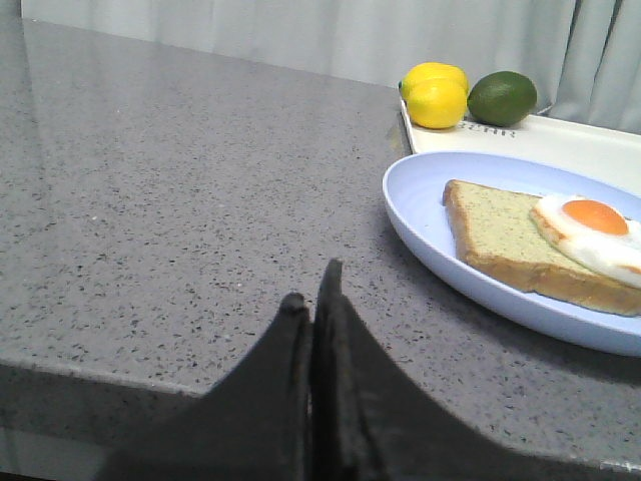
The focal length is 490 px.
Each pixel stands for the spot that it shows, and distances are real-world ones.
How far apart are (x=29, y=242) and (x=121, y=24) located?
0.596m

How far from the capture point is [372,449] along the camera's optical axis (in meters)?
0.061

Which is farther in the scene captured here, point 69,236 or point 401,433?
point 69,236

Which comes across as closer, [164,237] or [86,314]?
[86,314]

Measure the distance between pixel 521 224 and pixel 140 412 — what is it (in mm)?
242

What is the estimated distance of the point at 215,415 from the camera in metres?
0.066

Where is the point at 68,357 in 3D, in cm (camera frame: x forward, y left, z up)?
(19.0, 9.7, -5.3)

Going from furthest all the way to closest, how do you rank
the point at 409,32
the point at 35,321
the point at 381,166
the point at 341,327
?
the point at 409,32
the point at 381,166
the point at 35,321
the point at 341,327

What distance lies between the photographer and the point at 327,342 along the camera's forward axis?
10.3 centimetres

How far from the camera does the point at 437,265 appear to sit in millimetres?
258

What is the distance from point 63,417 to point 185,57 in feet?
1.969

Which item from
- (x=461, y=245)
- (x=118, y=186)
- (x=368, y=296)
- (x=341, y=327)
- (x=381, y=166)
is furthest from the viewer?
(x=381, y=166)

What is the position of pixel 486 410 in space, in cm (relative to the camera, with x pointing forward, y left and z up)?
(20.0, -6.7, -7.8)

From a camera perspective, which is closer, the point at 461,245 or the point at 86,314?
the point at 86,314

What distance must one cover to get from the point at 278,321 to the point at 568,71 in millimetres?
762

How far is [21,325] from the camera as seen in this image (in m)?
0.200

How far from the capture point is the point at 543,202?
1.084 feet

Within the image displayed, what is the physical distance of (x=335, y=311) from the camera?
10.7 centimetres

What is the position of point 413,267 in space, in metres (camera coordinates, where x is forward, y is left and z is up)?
(0.292, -0.055, -0.029)

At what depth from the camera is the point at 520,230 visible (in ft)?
0.995

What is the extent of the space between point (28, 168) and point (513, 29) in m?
0.654

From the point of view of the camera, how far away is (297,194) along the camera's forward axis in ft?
1.163

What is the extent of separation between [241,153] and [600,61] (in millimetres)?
589
